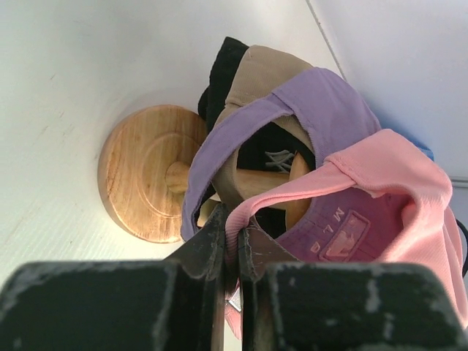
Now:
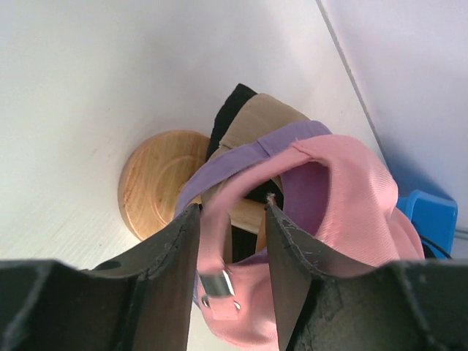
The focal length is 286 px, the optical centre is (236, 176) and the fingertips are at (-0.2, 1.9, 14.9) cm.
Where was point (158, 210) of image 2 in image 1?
[147, 197]
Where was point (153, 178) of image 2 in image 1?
[138, 162]
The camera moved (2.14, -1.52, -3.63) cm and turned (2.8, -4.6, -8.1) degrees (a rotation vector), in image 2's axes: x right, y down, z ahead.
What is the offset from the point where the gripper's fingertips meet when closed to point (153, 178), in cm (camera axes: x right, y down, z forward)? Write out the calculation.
In image 1: (138, 162)
Lens distortion: small
Without the rotation = (138, 162) rotated by (-2.8, 4.6, 8.1) degrees = (165, 164)
Shift in y = 164 − 178 = -14 px
Pixels from centre = 164 − 176 = -12 px
Depth = (focal length × move down − pixels from centre × move ahead) ÷ shift = (286 × (-1.52) − (-12) × (-3.63)) ÷ (-14) = (-434.72 − 43.56) ÷ (-14) = -478.28 ÷ (-14) = 34.2 cm
Right of the camera = (x − centre x) × depth ÷ focal length = (153 − 236) × 34.2 ÷ 286 = -9.9 cm
Down from the camera = (y − centre y) × depth ÷ focal length = (178 − 176) × 34.2 ÷ 286 = 0.2 cm
Offset = (right, down, depth) − fingertips = (-9.9, 0.2, 34.2) − (-0.2, 1.9, 14.9) = (-9.7, -1.7, 19.3) cm
Between the fingers? no
